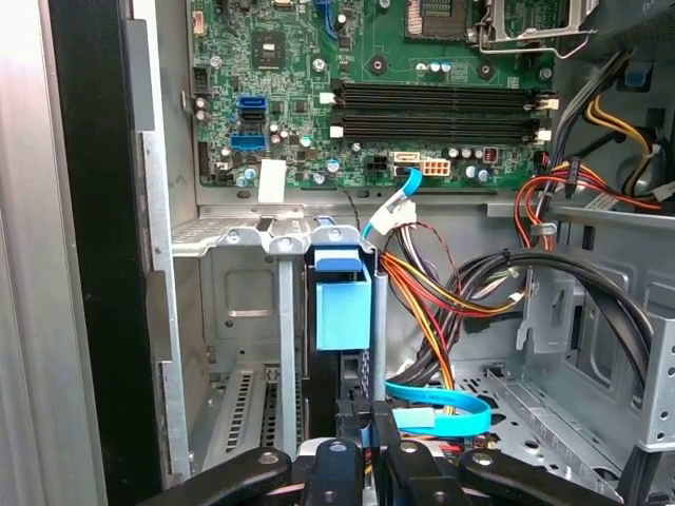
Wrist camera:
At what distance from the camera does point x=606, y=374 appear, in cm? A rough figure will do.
Roughly 30cm.
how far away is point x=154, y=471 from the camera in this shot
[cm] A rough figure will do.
Estimated at 14cm.
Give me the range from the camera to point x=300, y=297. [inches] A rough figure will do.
Close to 6in.
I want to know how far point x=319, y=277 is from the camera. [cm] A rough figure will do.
Point x=319, y=277 sits about 16cm away.
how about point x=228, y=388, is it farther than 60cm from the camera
No
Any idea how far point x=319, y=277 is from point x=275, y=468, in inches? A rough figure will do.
Roughly 3in.
